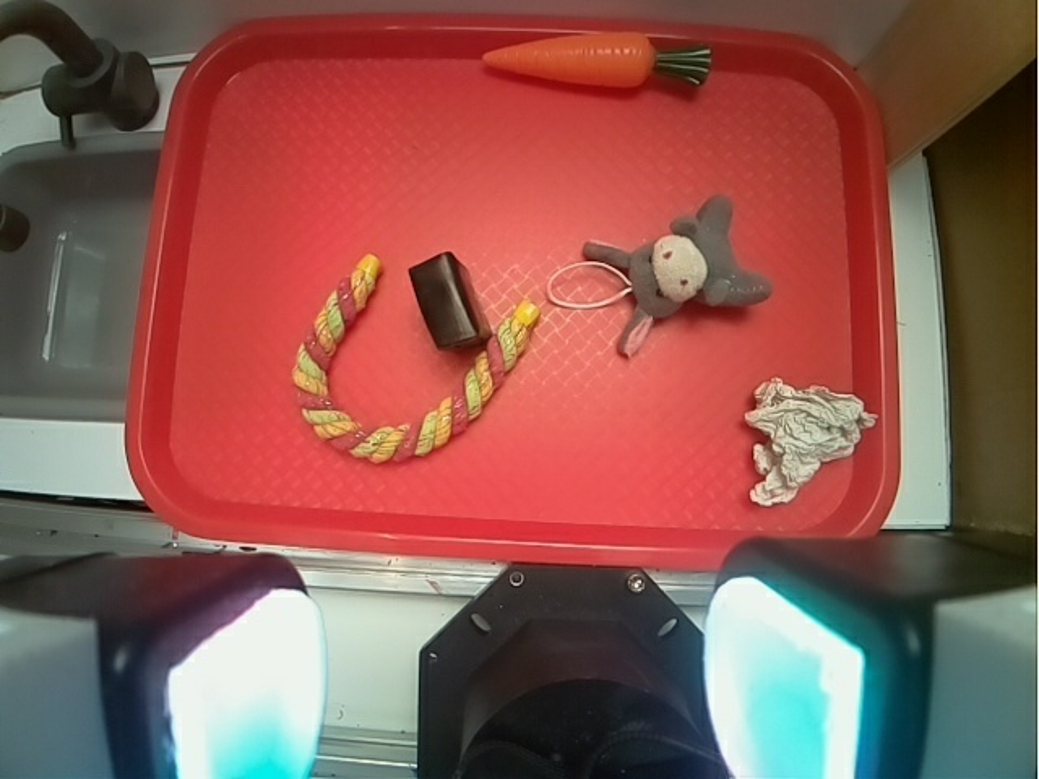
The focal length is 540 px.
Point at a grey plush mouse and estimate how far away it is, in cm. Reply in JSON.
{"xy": [684, 270], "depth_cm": 25.2}
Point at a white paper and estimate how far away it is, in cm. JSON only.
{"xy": [801, 430], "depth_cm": 25.7}
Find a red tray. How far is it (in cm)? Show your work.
Location: (489, 518)
Endpoints: (146, 269), (892, 308)
Size in pixels = sqrt((892 - 146)^2 + (308 - 269)^2) = 747 px
Real size ≈ 39.8 cm
Depth = focal length * real size / size in pixels = 540 * 39.8 / 747 = 28.8 cm
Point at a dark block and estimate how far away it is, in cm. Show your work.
Location: (448, 301)
Endpoints: (430, 259), (465, 346)
Size in pixels = sqrt((465 - 430)^2 + (346 - 259)^2) = 94 px
Real size ≈ 4.5 cm
Depth = focal length * real size / size in pixels = 540 * 4.5 / 94 = 25.9 cm
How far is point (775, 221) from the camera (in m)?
0.287
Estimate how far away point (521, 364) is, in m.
0.283
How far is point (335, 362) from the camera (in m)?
0.287
